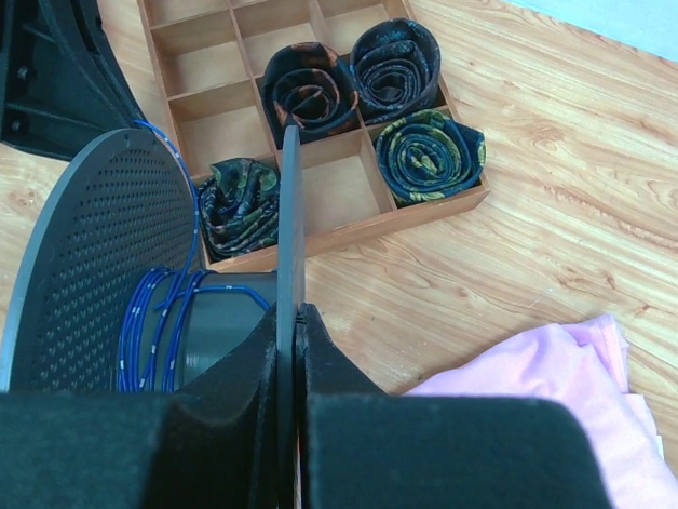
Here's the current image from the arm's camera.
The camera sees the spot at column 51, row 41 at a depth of 20.6 centimetres.
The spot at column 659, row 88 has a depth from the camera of 50.7 centimetres.
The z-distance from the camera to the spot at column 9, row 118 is 22.0 centimetres.
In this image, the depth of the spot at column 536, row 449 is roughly 3.2 centimetres.
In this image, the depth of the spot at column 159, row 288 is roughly 17.5 centimetres.
